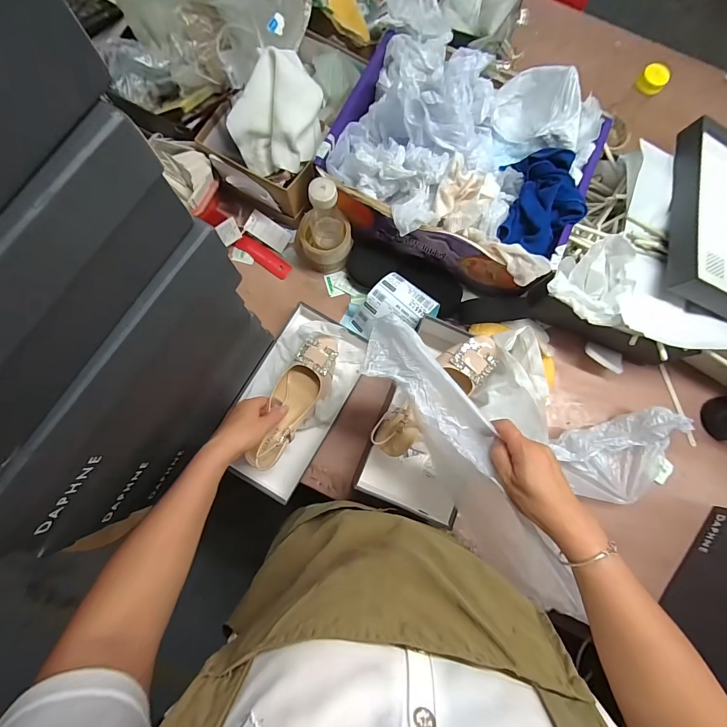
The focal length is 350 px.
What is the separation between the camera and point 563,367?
2.075 feet

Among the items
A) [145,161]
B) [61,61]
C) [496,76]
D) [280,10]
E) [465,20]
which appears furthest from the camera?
[465,20]

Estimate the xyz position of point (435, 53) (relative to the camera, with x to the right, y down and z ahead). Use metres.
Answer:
(0.116, -0.495, 0.553)

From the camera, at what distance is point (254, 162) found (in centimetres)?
59.4

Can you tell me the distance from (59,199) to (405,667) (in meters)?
0.323

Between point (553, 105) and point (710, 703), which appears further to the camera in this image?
point (553, 105)

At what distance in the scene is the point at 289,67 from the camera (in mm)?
513

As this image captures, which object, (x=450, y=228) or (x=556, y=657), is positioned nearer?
(x=556, y=657)

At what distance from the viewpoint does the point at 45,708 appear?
0.217m

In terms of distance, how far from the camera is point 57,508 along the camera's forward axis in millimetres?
294

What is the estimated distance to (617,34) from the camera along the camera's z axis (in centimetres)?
76.5

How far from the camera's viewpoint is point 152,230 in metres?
0.235

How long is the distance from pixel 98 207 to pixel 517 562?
1.871 feet

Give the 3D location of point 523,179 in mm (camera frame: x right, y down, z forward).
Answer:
(259, -298, 559)

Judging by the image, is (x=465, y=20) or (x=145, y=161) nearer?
(x=145, y=161)

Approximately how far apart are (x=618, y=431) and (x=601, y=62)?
0.848 m

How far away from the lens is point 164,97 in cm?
62.7

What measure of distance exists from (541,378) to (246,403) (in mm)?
432

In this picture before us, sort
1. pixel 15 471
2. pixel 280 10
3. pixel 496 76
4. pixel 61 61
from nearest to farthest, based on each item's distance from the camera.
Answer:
pixel 61 61
pixel 15 471
pixel 280 10
pixel 496 76

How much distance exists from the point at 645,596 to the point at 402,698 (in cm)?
26.4

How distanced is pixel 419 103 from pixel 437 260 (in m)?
0.230

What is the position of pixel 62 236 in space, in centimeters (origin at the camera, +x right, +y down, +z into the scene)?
(-15.8, -6.7, 18.2)

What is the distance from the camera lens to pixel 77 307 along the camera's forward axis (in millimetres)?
213
